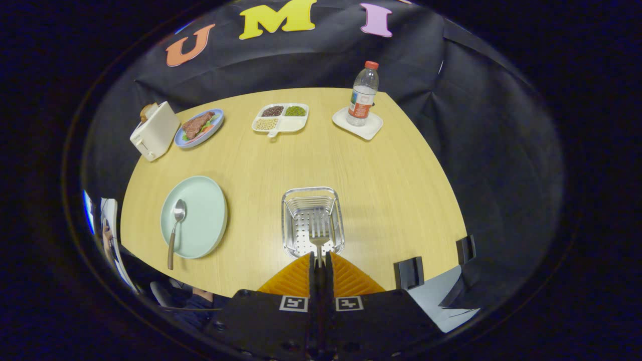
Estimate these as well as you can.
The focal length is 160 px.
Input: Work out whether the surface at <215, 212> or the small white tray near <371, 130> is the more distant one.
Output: The small white tray near <371, 130>.
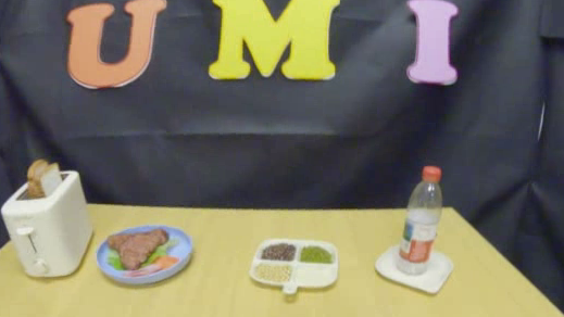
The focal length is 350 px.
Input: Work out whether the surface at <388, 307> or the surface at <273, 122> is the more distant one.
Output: The surface at <273, 122>.
